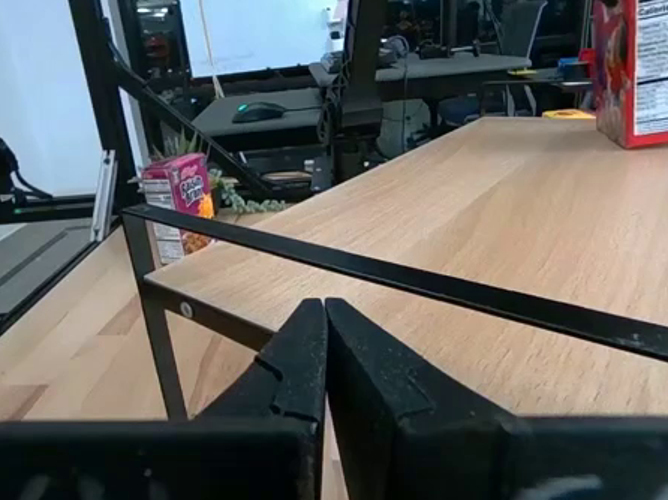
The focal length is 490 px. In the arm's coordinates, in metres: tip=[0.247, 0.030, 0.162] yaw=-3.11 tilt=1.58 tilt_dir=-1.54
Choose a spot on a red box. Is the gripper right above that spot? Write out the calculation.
Red box: at (650, 32)
Spot straight below the gripper: (338, 431)
Offset right in the picture ≈ 0.231 m
Offset up in the picture ≈ 0.239 m
Picture right, in the arm's axes = (cos(yaw), sin(yaw)) = (cos(-3.11), sin(-3.11)) = (-1.000, -0.032)
Picture up, in the arm's axes = (-sin(yaw), cos(yaw)) = (0.032, -1.000)
Move = offset right × picture right + offset up × picture up = 0.231 × (-1.000, -0.032) + 0.239 × (0.032, -1.000) = (-0.223, -0.246) m
New position = tip + move = (0.247, 0.030) + (-0.223, -0.246) = (0.024, -0.216) m
Length of the move = √((-0.223)² + (-0.246)²) = 0.332 m
Lined up (within 0.02 m)? 0.332 ≥ 0.02, so no
